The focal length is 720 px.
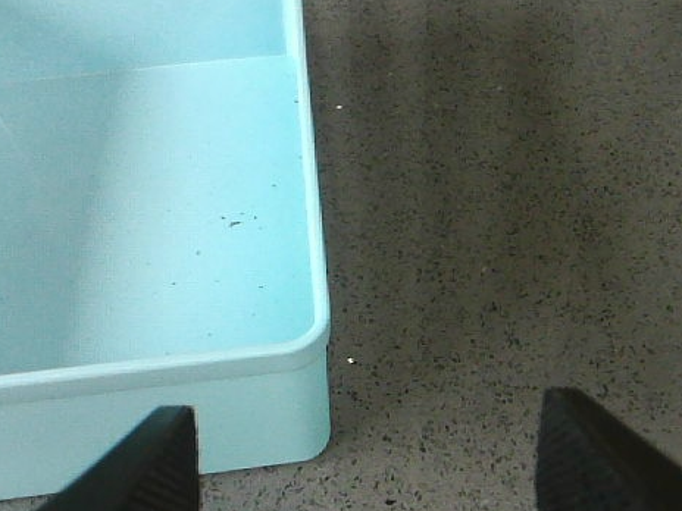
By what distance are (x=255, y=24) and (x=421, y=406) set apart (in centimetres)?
28.9

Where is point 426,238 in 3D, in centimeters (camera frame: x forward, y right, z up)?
(38.9, 4.7, 0.9)

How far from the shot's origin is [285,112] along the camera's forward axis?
46.2 cm

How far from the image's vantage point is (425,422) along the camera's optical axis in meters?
0.320

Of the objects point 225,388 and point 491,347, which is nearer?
point 225,388

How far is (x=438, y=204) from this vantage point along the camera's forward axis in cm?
40.5

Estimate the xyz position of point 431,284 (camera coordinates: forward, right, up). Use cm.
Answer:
(36.9, 4.7, -1.5)

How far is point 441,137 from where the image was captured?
1.447 feet

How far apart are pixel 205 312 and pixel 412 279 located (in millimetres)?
106

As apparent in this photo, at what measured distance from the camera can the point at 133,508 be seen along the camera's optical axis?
0.087 metres

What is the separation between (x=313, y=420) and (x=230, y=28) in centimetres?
30.6

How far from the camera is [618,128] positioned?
431 millimetres

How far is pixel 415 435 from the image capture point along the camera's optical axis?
0.317 meters

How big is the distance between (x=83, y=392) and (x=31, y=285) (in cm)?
17.2

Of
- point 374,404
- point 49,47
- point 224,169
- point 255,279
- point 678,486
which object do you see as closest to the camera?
point 678,486

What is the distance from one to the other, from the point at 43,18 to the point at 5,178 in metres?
0.110

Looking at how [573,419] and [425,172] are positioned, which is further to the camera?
[425,172]

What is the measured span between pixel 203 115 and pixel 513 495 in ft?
0.988

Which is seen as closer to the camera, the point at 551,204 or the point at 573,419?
the point at 573,419

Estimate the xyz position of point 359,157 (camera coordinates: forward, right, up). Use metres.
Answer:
(0.436, 0.011, 0.059)

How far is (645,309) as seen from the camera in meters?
0.347

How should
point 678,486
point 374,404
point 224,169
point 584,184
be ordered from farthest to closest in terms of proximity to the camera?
point 224,169, point 584,184, point 374,404, point 678,486

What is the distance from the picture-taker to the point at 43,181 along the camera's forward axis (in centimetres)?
44.0
